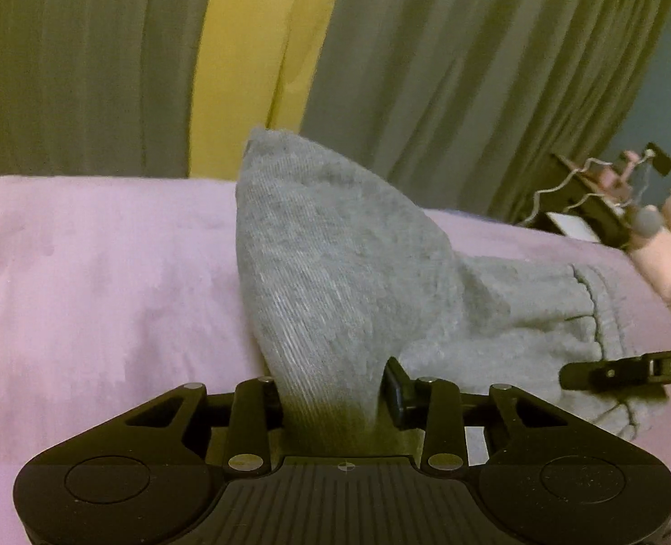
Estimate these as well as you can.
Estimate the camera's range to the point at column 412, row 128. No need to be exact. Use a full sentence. The point at column 412, row 128 appears at a camera distance of 103 cm.
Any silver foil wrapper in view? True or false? false
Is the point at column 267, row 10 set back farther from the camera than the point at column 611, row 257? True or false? true
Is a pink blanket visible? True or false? true
